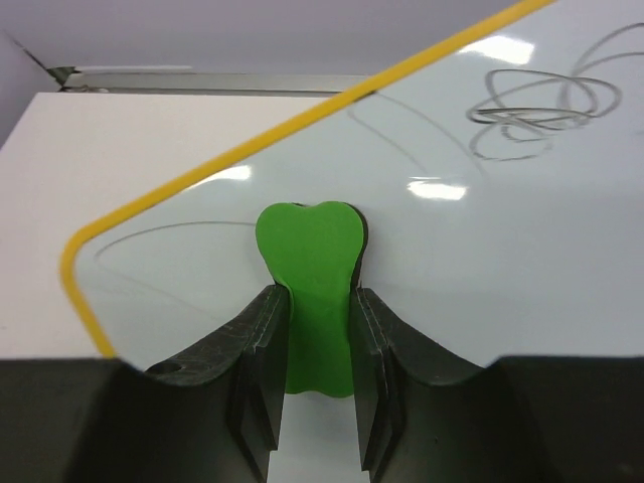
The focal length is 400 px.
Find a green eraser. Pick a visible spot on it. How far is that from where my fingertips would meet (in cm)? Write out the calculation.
Where the fingertips would meet: pixel (312, 290), depth ≈ 14.9 cm
Green eraser: pixel (312, 246), depth ≈ 13.6 cm
Forward = object depth − fingertip depth = 13.6 − 14.9 = -1.3 cm
Right of the fingertips ≈ 0.0 cm
Down from the fingertips ≈ -1.7 cm
Total distance = √(forward² + right² + down²) = √((-1.3)² + 0.0² + (-1.7)²) = 2.1 cm
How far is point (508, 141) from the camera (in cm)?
16.0
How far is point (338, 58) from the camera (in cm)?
37.0
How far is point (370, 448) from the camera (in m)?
0.083
